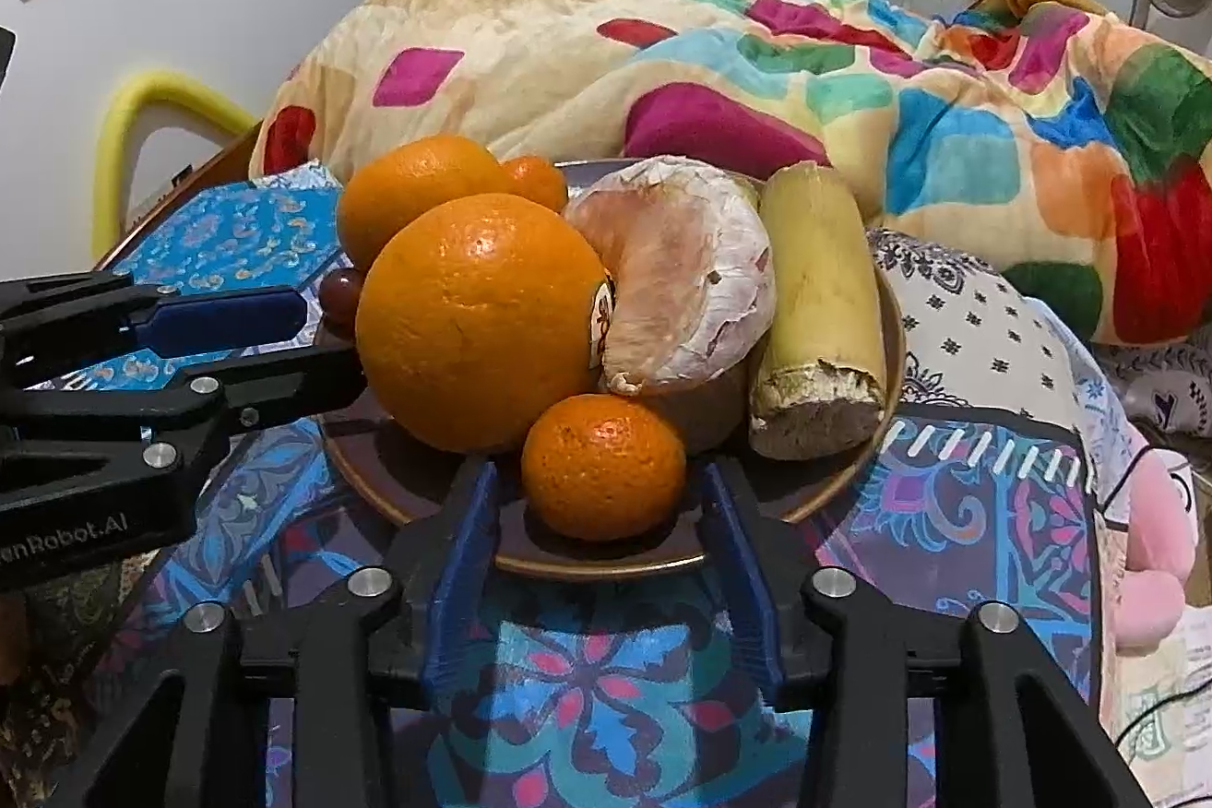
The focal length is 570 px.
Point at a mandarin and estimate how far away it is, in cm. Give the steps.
Location: (600, 464)
Endpoints: (521, 467), (684, 467)
Apparent size = 684 - 521 = 163 px
True size ~ 3.4 cm
Distance = focal length * true size / apparent size = 570 * 3.4 / 163 = 11.9 cm
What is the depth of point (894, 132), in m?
0.385
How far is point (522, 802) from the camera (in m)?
0.094
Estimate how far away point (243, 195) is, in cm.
31.8
